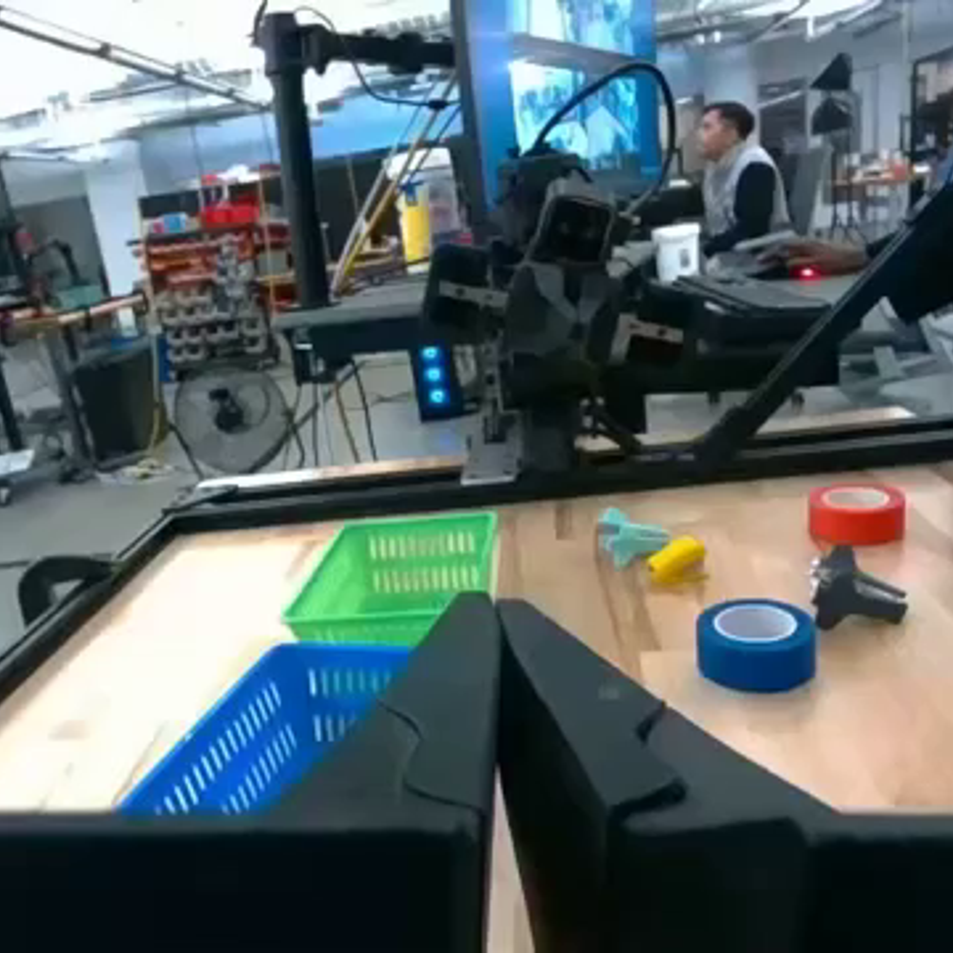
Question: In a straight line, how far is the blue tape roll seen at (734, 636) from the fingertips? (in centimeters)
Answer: 30.8 cm

